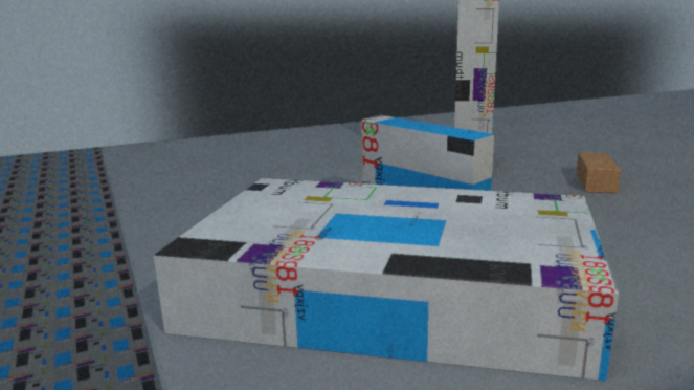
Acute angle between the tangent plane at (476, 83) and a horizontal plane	90°
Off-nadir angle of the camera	72°
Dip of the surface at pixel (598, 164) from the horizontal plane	1°
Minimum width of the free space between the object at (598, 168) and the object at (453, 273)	14.0 cm
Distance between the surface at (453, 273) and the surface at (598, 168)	27.1 cm
